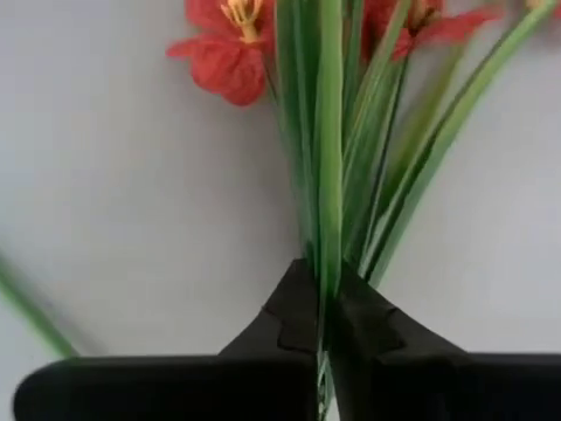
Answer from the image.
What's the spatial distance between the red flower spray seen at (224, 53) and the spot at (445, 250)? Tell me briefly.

~3.4 inches

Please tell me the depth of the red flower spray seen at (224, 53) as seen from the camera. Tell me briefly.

3.9 inches.

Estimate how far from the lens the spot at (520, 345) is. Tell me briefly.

Looks like 5.0 inches.

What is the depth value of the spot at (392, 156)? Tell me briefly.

Somewhere near 4.3 inches.

